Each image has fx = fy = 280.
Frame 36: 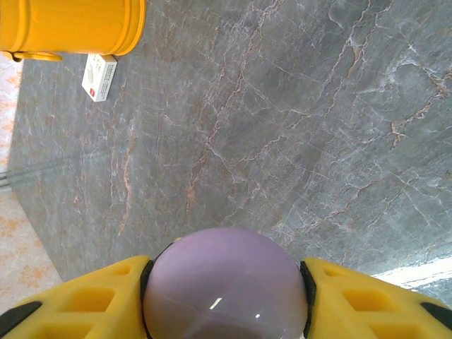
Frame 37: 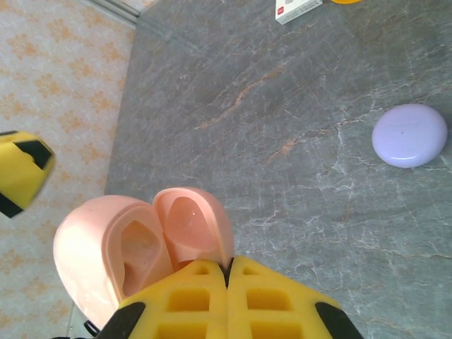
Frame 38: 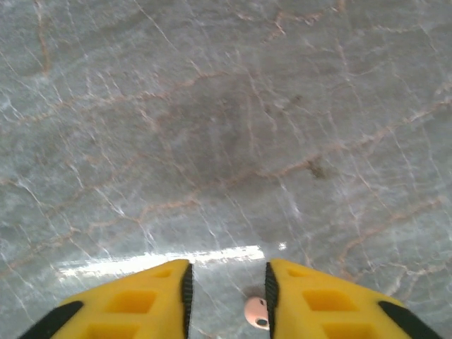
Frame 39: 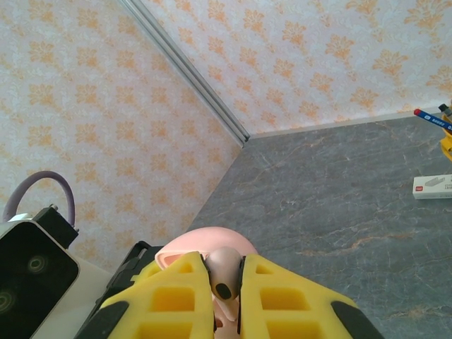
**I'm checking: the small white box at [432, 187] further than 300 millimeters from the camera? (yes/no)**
yes

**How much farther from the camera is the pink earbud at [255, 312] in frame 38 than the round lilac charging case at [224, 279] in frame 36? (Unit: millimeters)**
72 millimeters

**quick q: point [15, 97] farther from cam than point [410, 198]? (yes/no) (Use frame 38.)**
no

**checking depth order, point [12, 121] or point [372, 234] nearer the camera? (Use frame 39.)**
point [372, 234]

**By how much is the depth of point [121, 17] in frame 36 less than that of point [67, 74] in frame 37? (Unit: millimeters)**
457 millimeters

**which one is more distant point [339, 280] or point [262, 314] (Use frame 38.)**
point [262, 314]

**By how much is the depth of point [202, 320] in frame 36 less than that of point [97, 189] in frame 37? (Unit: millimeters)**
694 millimeters

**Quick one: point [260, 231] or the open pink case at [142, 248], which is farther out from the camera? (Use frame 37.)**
point [260, 231]

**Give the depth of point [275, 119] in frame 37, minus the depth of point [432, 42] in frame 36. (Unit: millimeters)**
185 millimeters

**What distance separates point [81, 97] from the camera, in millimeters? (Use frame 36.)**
361 millimeters

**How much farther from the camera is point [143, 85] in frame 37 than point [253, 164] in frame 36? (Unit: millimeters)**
397 millimeters

